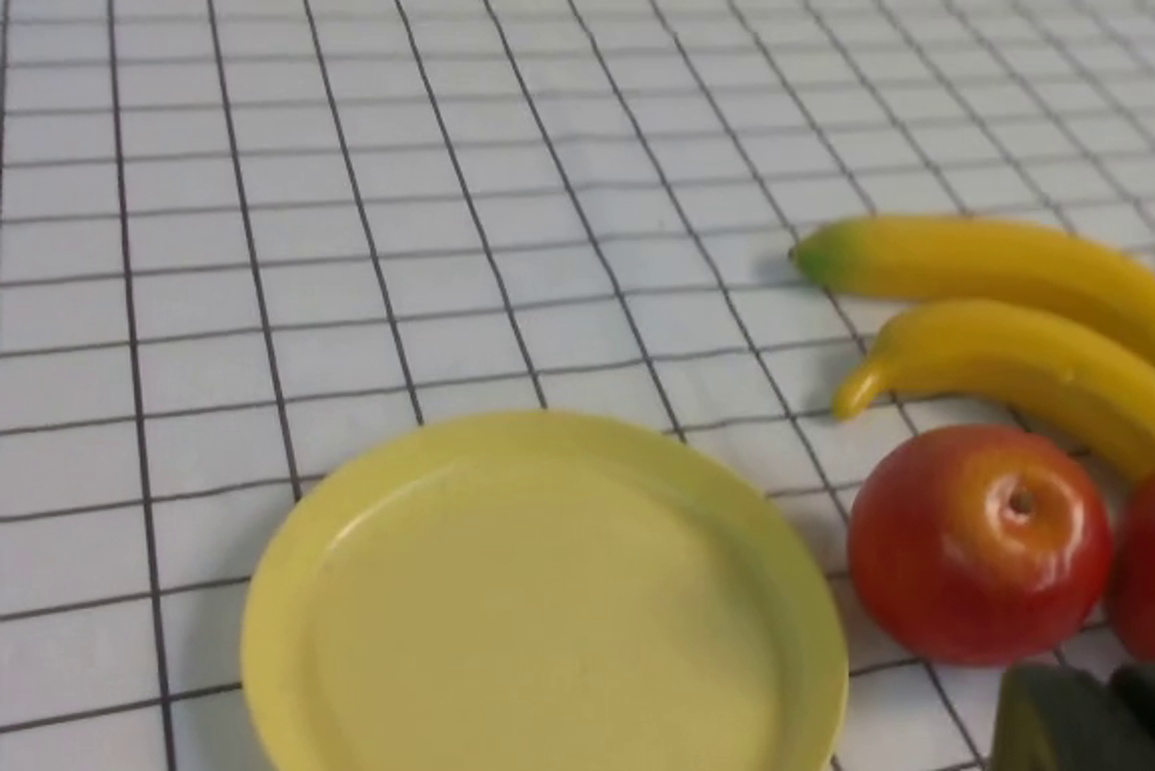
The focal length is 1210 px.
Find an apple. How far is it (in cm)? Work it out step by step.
Pixel: (981, 535)
Endpoints: (849, 545), (1109, 545)
Span in the image = 1109 - 849 = 260 px
Real span ≈ 7.9 cm
Depth = focal length * real span / span in the image = 1210 * 7.9 / 260 = 36.8 cm
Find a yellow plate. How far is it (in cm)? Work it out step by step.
Pixel: (545, 649)
Endpoints: (243, 663), (845, 663)
Span in the image = 845 - 243 = 602 px
Real span ≈ 18.5 cm
Depth = focal length * real span / span in the image = 1210 * 18.5 / 602 = 37.2 cm
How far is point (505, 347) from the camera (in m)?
0.491
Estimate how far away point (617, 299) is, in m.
0.521
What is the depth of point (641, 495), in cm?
44.2
